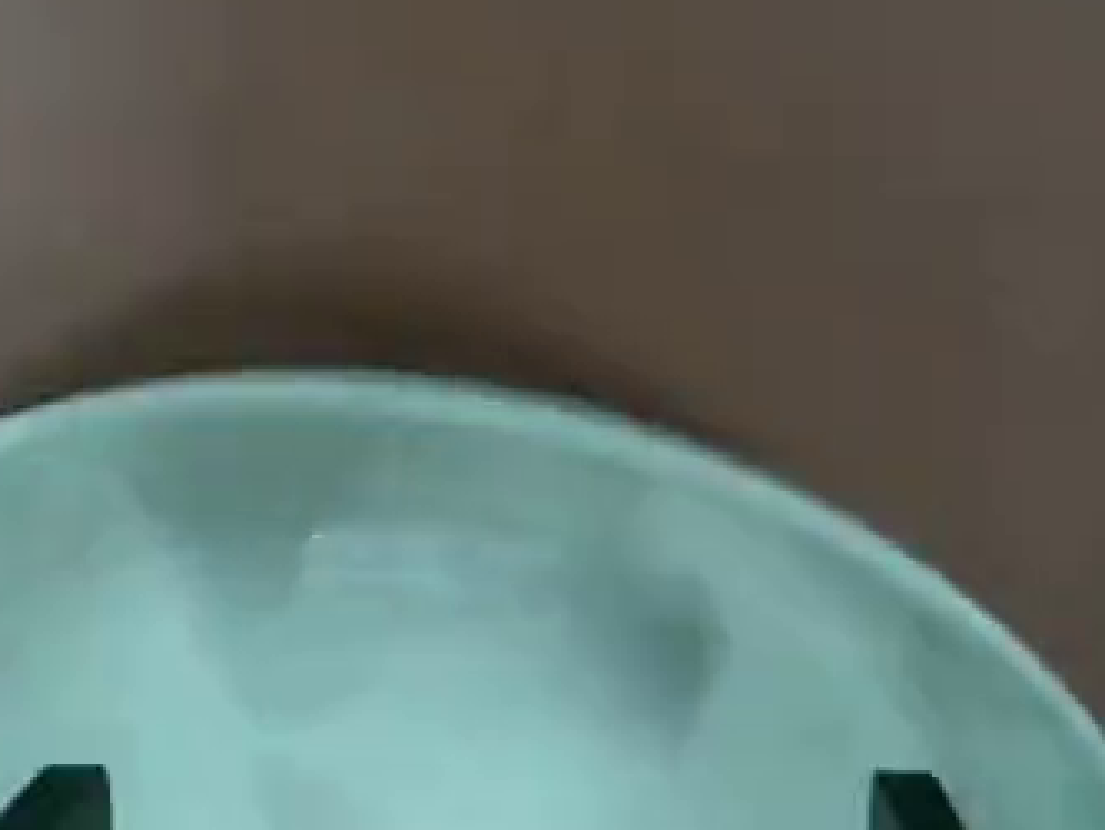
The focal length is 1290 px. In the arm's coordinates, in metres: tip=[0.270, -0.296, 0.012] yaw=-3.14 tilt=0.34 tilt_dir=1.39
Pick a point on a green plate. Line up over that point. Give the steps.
Green plate: at (466, 688)
Where the gripper would land: (515, 690)
Offset right in the image ≈ -0.007 m
Offset up in the image ≈ 0.000 m
Image right, in the arm's axes = (cos(yaw), sin(yaw)) = (cos(-3.14), sin(-3.14)) = (-1.000, -0.002)
Image up, in the arm's axes = (-sin(yaw), cos(yaw)) = (0.002, -1.000)
Move = offset right × image right + offset up × image up = -0.007 × (-1.000, -0.002) + 0.000 × (0.002, -1.000) = (0.007, 0.000) m
New position = tip + move = (0.270, -0.296) + (0.007, 0.000) = (0.277, -0.296) m
Distance to move = √(0.007² + 0.000²) = 0.007 m
Lined up before moving (within 0.02 m)? 0.007 < 0.02, so yes
